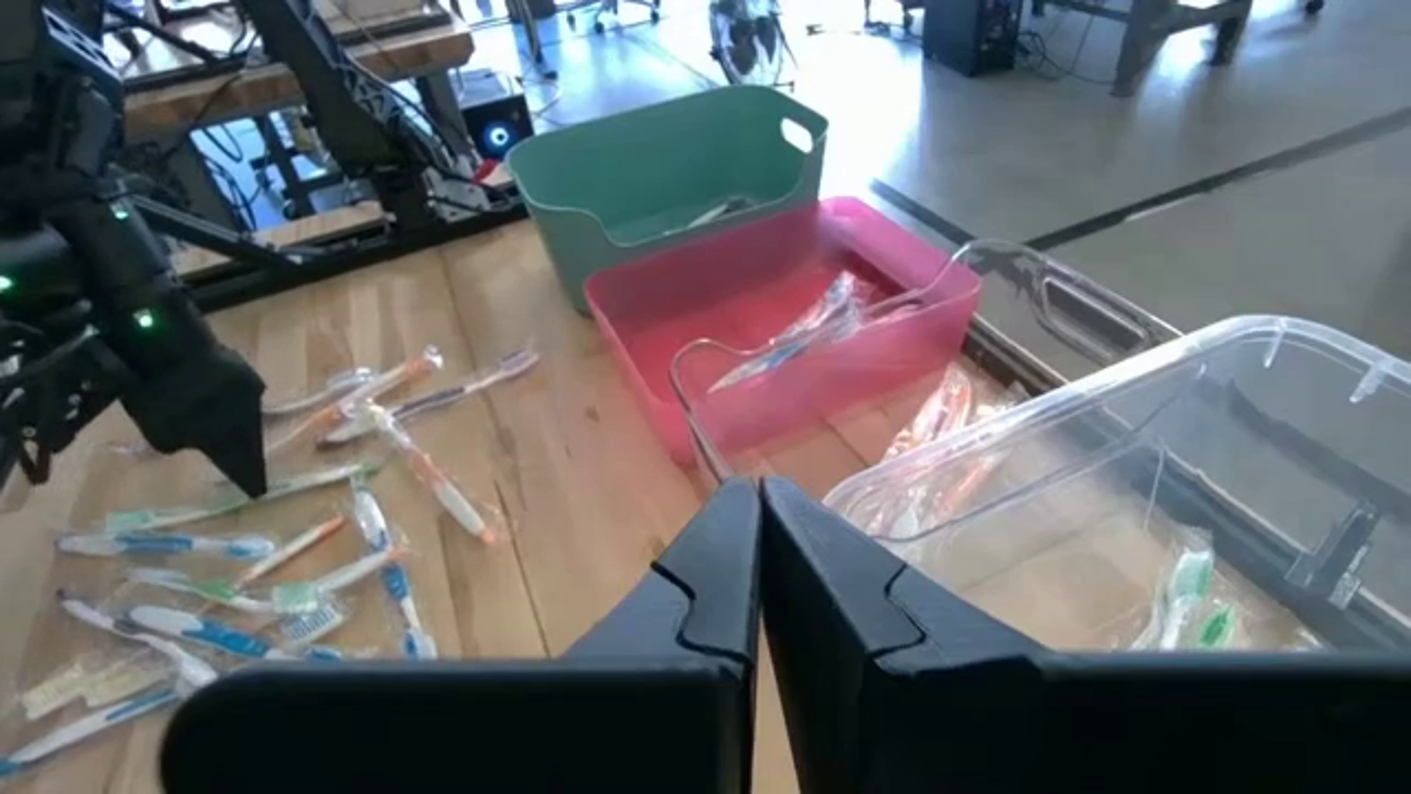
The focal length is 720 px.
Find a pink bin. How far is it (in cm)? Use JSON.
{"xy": [717, 290], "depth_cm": 62.8}
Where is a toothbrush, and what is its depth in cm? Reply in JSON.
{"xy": [120, 543], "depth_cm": 49.5}
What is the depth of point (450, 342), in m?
0.64
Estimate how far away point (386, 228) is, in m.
0.80
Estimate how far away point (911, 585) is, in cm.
7.2
